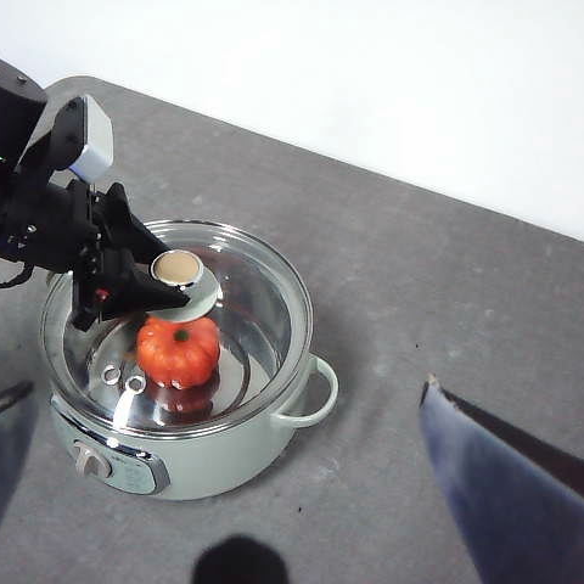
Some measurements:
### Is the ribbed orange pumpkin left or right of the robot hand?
left

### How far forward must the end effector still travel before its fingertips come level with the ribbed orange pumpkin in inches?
13.4

